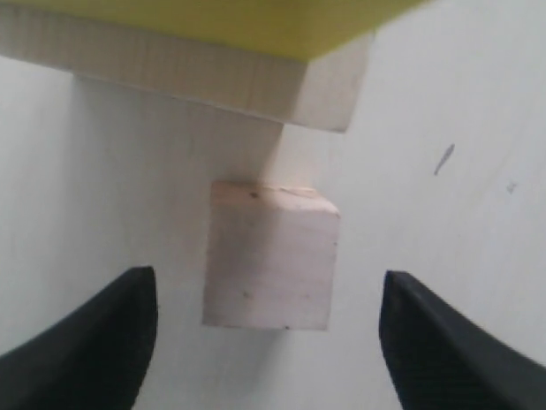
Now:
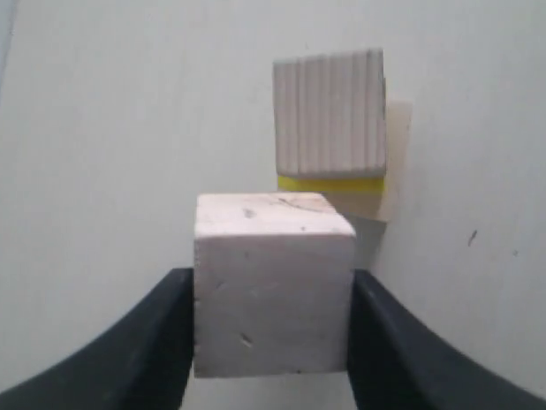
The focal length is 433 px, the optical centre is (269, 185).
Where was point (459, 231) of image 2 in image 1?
[424, 149]
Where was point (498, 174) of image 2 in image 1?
[509, 31]
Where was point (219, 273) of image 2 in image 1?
moved
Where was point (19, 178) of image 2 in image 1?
out of view
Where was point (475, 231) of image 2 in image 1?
[453, 147]
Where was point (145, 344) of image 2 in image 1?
on the gripper
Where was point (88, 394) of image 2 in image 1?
on the gripper
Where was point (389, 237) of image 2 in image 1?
[287, 159]
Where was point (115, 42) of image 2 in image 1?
out of view
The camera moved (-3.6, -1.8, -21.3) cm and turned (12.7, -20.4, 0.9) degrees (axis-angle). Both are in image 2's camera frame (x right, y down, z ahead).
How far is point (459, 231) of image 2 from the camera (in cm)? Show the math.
Match in image 1: (424, 149)
Lens distortion: small
Without the rotation = (424, 149) rotated by (-12.7, 20.4, -0.9) degrees = (636, 245)
Shift in x = 636 - 459 = 177 px
Pixels from centre = 636 - 269 = 367 px
Depth = (focal length * move right - pixels from centre * move ahead) / shift = (433 * (-3.6) - 367 * (-21.3)) / 177 = (-1558.8 - (-7817.1)) / 177 = 6258.3 / 177 = 35.4 cm
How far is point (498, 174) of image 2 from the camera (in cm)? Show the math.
Match in image 1: (509, 31)
Lens distortion: small
Without the rotation = (509, 31) rotated by (-12.7, 20.4, -0.9) degrees = (743, 96)
Shift in x = 743 - 498 = 245 px
Pixels from centre = 743 - 269 = 474 px
Depth = (focal length * move right - pixels from centre * move ahead) / shift = (433 * (-3.6) - 474 * (-21.3)) / 245 = (-1558.8 - (-10096.2)) / 245 = 8537.4 / 245 = 34.8 cm
